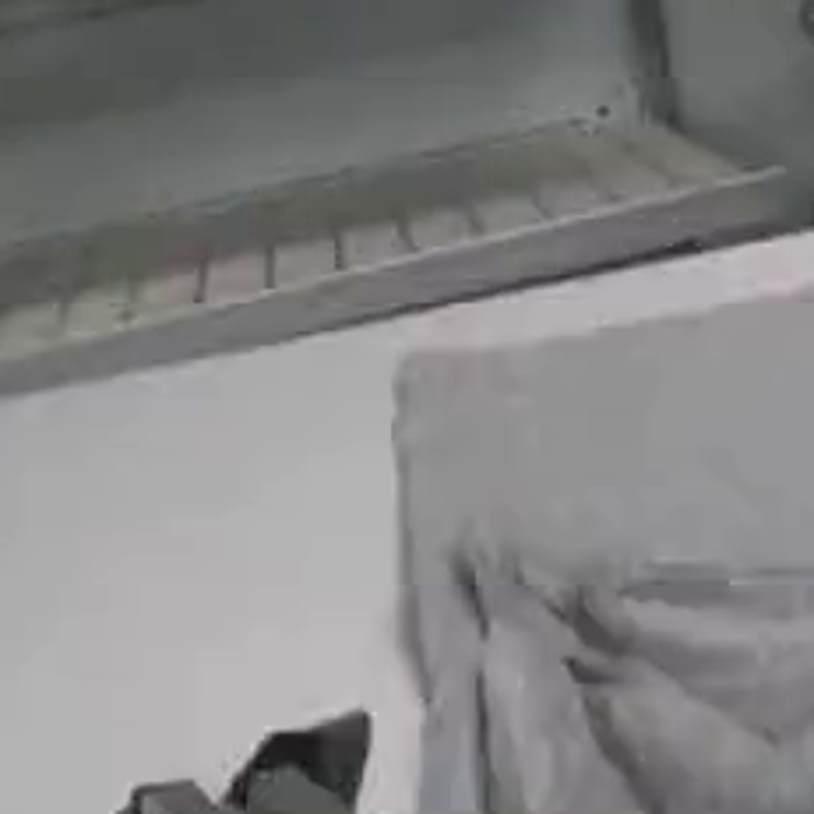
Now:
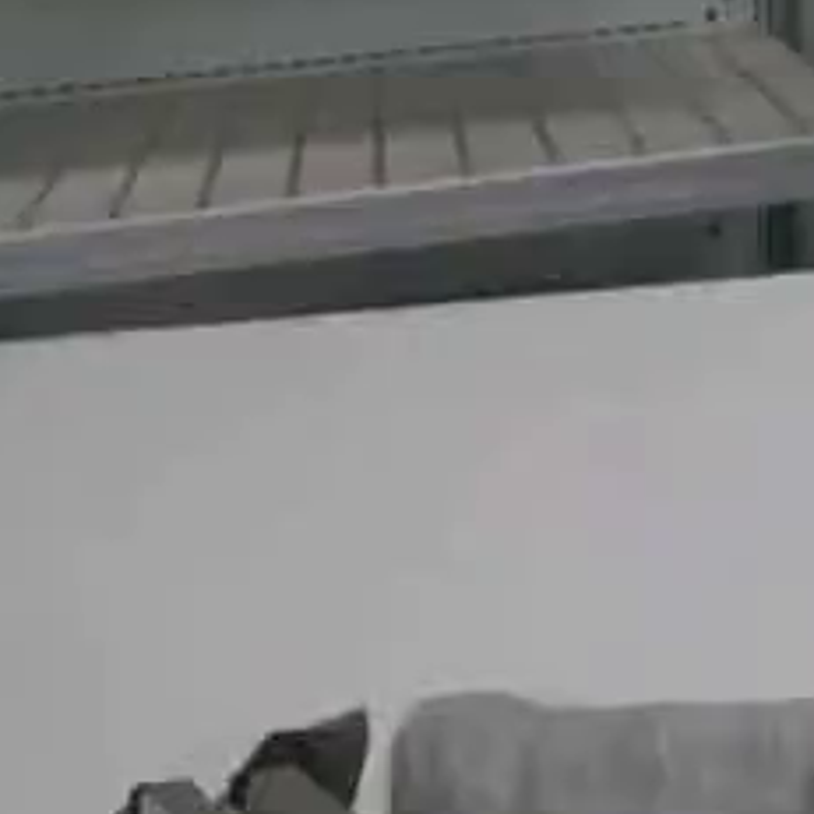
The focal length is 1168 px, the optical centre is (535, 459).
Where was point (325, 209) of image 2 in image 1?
[305, 291]
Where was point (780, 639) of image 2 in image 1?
[636, 440]
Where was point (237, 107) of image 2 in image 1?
[214, 231]
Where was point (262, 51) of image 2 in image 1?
[228, 185]
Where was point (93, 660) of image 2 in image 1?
[201, 516]
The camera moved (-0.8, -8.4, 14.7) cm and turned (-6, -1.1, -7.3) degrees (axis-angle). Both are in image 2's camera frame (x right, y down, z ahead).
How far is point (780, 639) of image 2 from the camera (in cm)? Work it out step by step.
Same point in image 1: (636, 440)
Lens distortion: small
With the camera's turn undone = (636, 440) rotated by (6, 1.1, 7.3) degrees = (669, 332)
Parallax in y = 332 - 639 = -307 px
Pixels from centre = 332 - 459 = -127 px
Depth = (focal length · move down - pixels from centre · move ahead) / parallax = (1168 · (-8.4) - (-127) · 14.7) / (-307) = (-9811.2 - (-1866.9)) / (-307) = -7944.3 / (-307) = 25.9 cm
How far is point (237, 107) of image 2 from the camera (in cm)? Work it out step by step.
Same point in image 1: (214, 231)
Lens distortion: small
With the camera's turn undone = (214, 231) rotated by (6, 1.1, 7.3) degrees = (269, 64)
Parallax in y = 64 - 107 = -43 px
Pixels from centre = 64 - 459 = -395 px
Depth = (focal length · move down - pixels from centre · move ahead) / parallax = (1168 · (-8.4) - (-395) · 14.7) / (-43) = (-9811.2 - (-5806.5)) / (-43) = -4004.7 / (-43) = 93.1 cm
